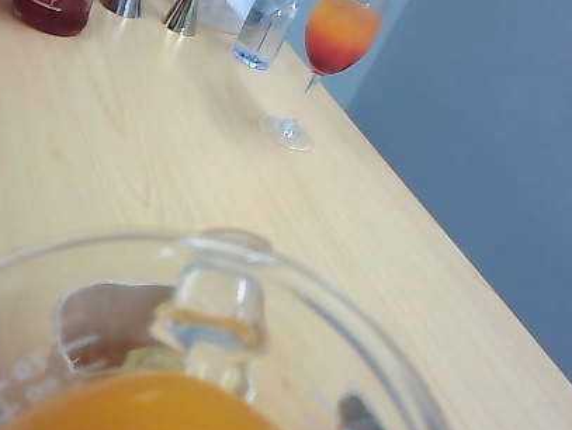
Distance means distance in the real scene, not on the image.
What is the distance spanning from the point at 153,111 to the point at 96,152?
127 millimetres

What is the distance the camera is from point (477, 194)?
2.11 metres

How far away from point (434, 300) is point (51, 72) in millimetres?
468

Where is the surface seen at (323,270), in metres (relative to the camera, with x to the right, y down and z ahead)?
(0.035, 0.052, 0.609)

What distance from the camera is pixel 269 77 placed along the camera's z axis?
0.93 metres

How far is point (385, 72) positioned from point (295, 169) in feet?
6.49

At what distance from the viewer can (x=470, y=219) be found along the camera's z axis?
6.971ft

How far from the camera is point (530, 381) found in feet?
2.02

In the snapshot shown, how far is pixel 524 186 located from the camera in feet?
6.41

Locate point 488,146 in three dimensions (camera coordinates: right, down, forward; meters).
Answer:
(0.641, -0.219, 2.090)

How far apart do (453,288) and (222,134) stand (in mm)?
301

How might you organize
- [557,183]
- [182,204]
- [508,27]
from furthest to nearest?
1. [508,27]
2. [557,183]
3. [182,204]

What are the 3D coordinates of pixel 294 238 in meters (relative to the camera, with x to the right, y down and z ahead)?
(0.008, 0.023, 0.630)

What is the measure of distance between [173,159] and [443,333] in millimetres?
309

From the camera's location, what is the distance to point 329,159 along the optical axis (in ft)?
2.62

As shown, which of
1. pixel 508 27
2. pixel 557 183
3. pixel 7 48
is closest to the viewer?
pixel 7 48

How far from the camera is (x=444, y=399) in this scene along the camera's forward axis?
544 millimetres

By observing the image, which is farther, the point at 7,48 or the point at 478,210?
the point at 478,210

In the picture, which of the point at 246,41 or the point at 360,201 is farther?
the point at 246,41

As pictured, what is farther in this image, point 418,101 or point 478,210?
point 418,101

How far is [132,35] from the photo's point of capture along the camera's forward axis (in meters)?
0.84

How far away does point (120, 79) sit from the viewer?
2.381 feet

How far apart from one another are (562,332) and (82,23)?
1.54 m
